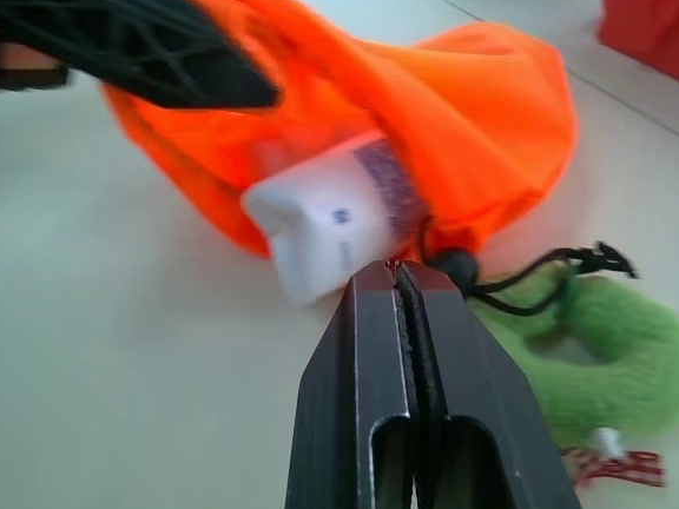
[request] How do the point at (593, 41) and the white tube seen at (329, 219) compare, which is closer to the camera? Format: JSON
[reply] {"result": "white tube seen at (329, 219)"}
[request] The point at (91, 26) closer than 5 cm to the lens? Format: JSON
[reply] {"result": false}
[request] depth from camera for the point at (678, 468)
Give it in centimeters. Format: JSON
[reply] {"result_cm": 12.5}
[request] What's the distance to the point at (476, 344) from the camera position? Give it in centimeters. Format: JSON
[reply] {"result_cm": 6.6}
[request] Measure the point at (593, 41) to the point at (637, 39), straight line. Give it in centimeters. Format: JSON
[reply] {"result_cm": 2.7}
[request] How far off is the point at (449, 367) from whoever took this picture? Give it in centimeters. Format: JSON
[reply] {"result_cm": 6.2}
